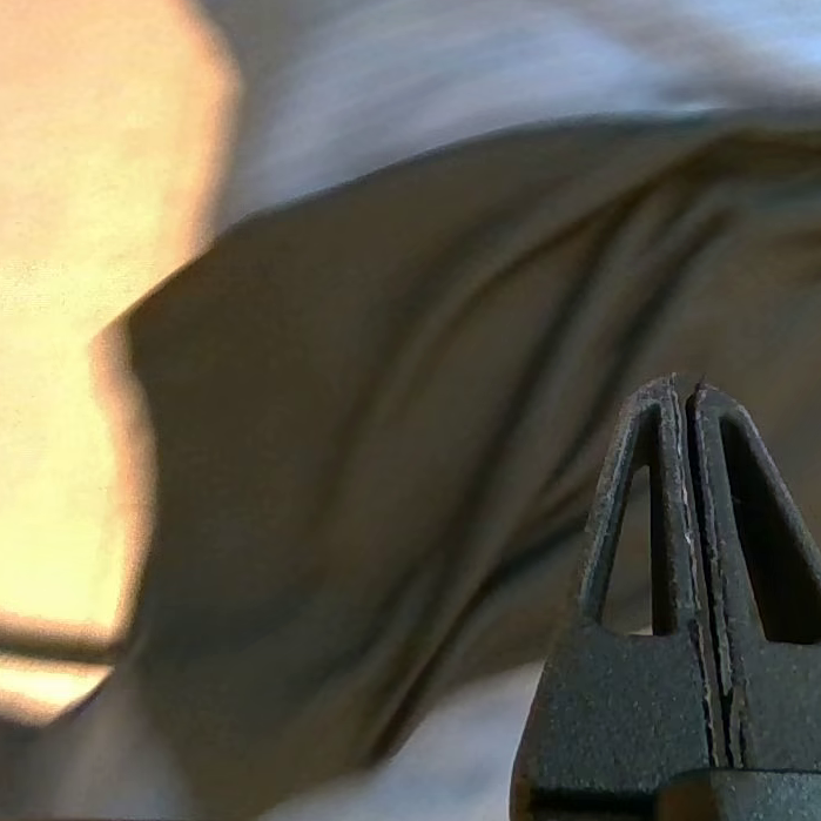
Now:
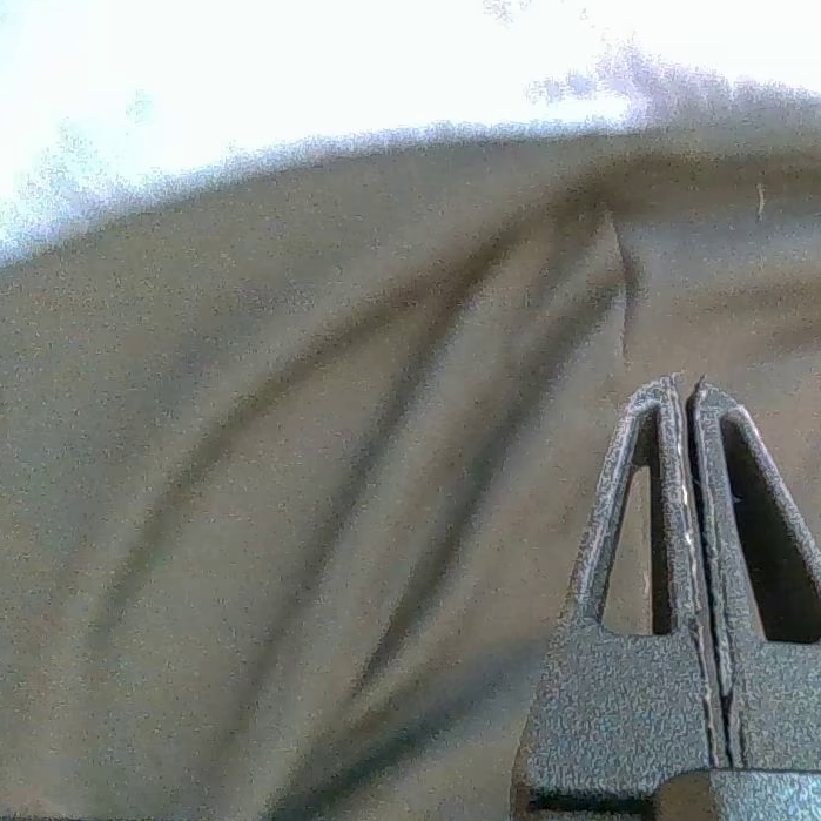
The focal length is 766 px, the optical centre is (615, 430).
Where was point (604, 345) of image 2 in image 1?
[699, 269]
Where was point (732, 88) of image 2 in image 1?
[783, 95]
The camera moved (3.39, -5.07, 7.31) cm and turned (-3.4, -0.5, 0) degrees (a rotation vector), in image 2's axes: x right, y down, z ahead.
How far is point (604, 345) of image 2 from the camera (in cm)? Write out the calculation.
In image 1: (699, 269)
Lens distortion: small
Corrected for the turn = (699, 269) rotated by (3.4, 0.5, 0) degrees = (707, 221)
Shift in y = 221 - 345 = -124 px
Pixels from centre = 221 - 430 = -209 px
Depth = (focal length × move down - pixels from centre × move ahead) / shift = (766 × (-5.07) - (-209) × 7.31) / (-124) = (-3883.62 - (-1527.79)) / (-124) = -2355.83 / (-124) = 19.0 cm
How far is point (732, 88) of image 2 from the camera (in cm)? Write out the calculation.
In image 1: (783, 95)
Lens distortion: small
Corrected for the turn = (783, 95) rotated by (3.4, 0.5, 0) degrees = (795, 39)
Shift in x = 795 - 732 = 63 px
Pixels from centre = 795 - 615 = 180 px
Depth = (focal length × move right - pixels from centre × move ahead) / shift = (766 × 3.39 - 180 × 7.31) / 63 = (2596.74 - 1315.8) / 63 = 1280.94 / 63 = 20.3 cm
